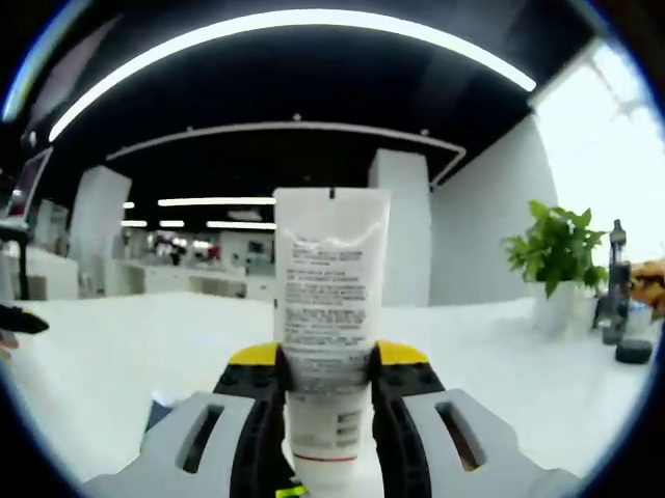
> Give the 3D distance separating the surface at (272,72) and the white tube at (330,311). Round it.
2.5 m
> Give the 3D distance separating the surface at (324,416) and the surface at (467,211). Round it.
3.4 m
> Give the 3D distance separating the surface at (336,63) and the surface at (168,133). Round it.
2.6 m
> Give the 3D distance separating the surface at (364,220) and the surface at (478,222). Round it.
3.1 m
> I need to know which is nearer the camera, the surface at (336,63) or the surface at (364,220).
the surface at (364,220)
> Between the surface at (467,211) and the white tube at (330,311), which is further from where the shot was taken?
the surface at (467,211)
